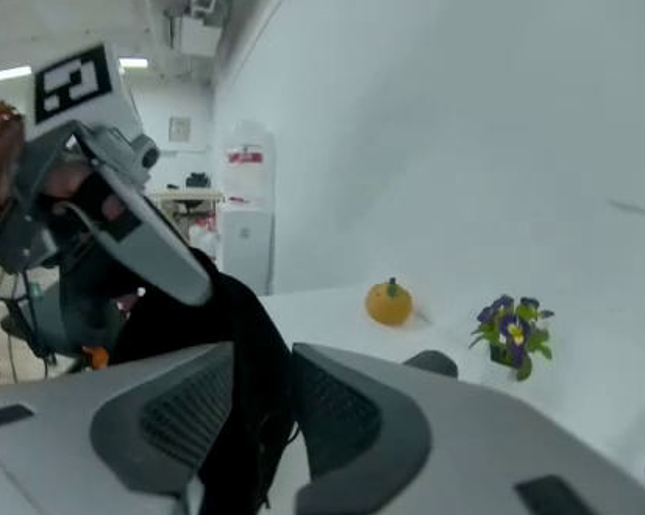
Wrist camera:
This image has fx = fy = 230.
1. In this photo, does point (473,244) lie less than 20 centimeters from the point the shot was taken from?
No.
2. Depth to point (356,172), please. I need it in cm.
Roughly 71.2 centimeters.
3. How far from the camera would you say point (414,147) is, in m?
Point (414,147) sits about 0.523 meters away.
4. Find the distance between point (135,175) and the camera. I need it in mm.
Maybe 125 millimeters.
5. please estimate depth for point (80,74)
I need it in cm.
Close to 5.9 centimeters.
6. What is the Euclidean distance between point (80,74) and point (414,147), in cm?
About 60.3 centimeters.
